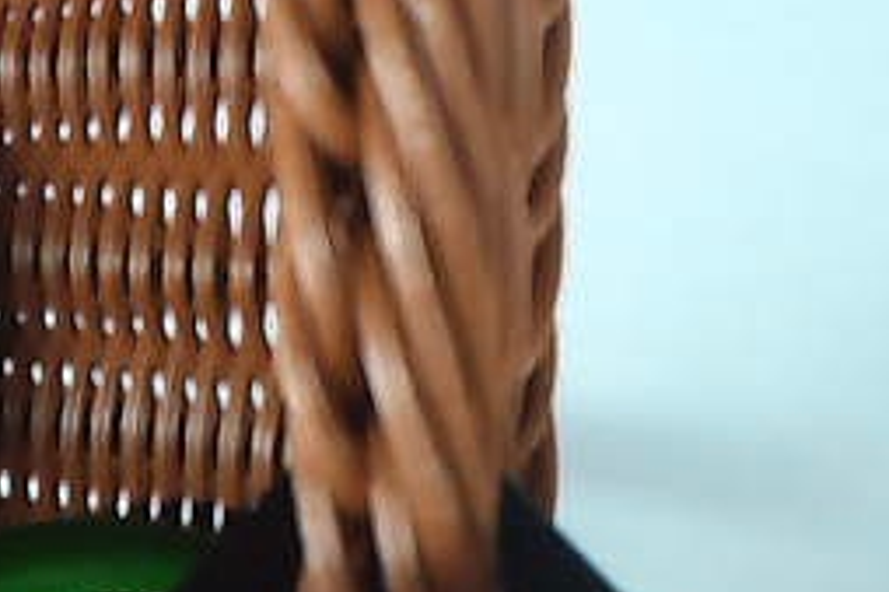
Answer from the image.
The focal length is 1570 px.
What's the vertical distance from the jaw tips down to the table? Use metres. The tool tip's height over the table is 0.182 meters.
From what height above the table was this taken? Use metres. The lens's height over the table is 0.289 meters.
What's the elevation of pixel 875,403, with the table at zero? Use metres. Relative to the table, the height of pixel 875,403 is 0.000 meters.
